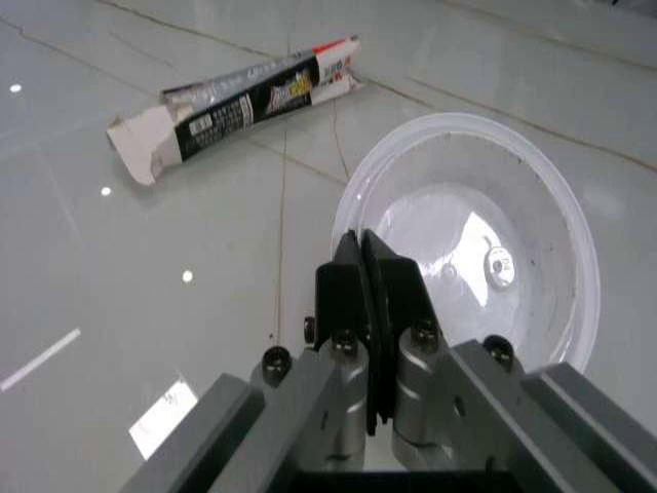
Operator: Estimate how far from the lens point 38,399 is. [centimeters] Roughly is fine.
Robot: 14 centimeters
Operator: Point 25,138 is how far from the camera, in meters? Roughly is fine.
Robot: 0.24 meters
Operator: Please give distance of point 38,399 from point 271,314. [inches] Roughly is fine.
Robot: 4 inches
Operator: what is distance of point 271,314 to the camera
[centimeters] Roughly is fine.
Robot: 17 centimeters
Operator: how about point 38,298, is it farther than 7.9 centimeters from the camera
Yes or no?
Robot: yes
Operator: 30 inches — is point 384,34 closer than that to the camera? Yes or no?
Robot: yes
